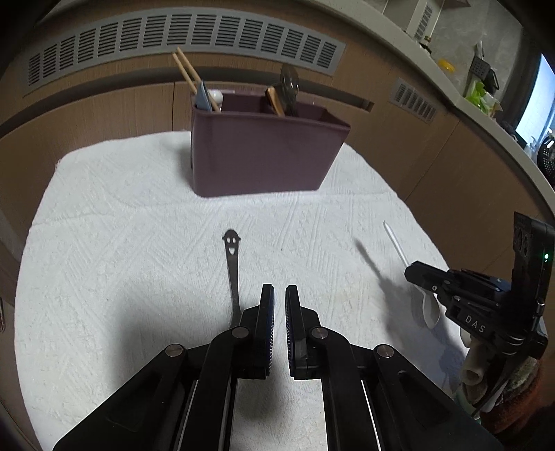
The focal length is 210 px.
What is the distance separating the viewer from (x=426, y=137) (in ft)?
1.941

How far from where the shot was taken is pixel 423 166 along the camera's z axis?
679 mm

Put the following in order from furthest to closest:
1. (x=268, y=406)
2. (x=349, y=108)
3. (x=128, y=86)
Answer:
(x=349, y=108) → (x=128, y=86) → (x=268, y=406)

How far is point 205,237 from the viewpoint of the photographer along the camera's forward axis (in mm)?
202

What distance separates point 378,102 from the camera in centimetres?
41.3

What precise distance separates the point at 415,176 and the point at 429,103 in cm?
33.6

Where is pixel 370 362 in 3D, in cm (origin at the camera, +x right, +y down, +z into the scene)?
(3.4, 4.6, 6.2)

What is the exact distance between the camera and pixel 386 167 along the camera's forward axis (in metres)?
0.644

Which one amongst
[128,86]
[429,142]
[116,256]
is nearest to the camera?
[116,256]

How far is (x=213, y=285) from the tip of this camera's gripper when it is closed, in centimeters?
7.1

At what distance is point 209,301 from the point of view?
164 mm

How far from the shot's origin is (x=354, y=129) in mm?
466

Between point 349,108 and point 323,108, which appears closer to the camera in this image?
point 323,108

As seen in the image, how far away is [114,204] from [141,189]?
1.55 inches

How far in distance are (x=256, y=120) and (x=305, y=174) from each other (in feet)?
0.354

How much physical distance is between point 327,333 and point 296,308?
2.3 centimetres

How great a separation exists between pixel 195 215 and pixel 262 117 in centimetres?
12.2

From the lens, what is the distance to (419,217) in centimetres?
75.5

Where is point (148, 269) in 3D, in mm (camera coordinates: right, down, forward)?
(-116, 31, 163)

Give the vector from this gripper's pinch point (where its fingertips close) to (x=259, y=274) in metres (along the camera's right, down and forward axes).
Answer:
(-0.017, 0.002, 0.064)

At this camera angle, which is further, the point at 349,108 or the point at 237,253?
the point at 349,108

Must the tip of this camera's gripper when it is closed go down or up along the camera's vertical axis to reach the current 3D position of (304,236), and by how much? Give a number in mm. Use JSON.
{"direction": "up", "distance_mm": 33}

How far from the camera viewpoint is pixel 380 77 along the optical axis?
0.352 metres

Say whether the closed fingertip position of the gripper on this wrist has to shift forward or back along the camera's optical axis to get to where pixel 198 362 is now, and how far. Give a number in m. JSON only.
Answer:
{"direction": "back", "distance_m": 0.068}

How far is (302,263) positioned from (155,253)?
0.146m

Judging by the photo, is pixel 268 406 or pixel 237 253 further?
pixel 237 253

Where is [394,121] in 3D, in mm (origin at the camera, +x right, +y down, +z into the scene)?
(335, -324, 486)
